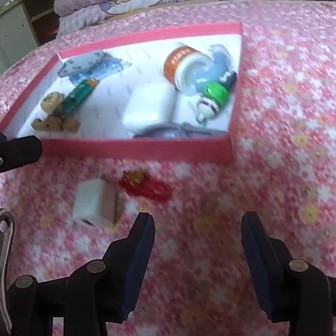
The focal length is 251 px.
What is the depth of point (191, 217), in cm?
16.4
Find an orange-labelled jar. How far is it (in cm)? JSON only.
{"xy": [183, 66], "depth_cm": 20.4}
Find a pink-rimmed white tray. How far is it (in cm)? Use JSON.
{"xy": [133, 148], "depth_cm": 18.3}
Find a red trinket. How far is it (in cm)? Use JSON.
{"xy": [144, 186], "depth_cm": 17.8}
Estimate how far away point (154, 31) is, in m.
0.28
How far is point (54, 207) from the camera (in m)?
0.19
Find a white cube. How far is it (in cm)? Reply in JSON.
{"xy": [95, 202], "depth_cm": 16.1}
